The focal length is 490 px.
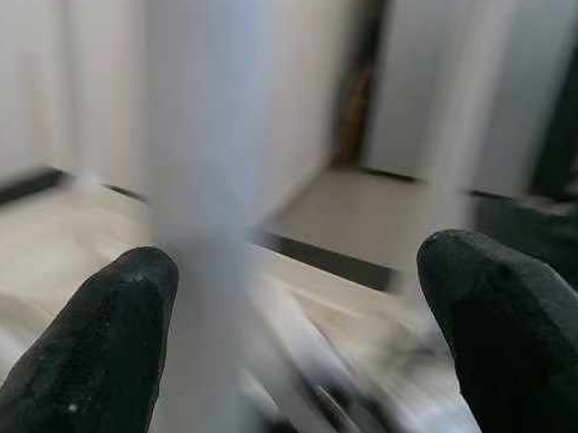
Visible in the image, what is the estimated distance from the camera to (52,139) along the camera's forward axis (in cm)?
77.5

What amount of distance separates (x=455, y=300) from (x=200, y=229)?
0.052 m

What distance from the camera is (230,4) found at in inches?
3.55

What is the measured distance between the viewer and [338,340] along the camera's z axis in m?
0.446

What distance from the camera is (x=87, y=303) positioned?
7.2 centimetres

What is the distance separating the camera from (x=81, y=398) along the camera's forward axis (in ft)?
0.194

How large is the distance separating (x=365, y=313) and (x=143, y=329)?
42.6 centimetres

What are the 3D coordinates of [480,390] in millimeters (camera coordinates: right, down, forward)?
(29, 27, 76)

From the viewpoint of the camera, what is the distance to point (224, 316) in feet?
0.374

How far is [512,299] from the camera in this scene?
0.235 feet

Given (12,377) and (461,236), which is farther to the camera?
(461,236)

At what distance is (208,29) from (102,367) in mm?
62

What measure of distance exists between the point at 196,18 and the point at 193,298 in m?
0.059

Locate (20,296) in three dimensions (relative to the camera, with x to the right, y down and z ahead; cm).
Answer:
(-26.9, 8.0, 47.5)

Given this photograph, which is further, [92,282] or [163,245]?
[163,245]

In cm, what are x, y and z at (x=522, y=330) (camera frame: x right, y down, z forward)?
(3.2, 1.6, 6.8)

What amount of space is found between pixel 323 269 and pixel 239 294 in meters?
0.440

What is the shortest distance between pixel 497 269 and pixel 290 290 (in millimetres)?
448

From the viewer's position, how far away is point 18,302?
454 mm

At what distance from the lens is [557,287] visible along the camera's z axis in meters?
0.071

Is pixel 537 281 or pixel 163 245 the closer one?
pixel 537 281
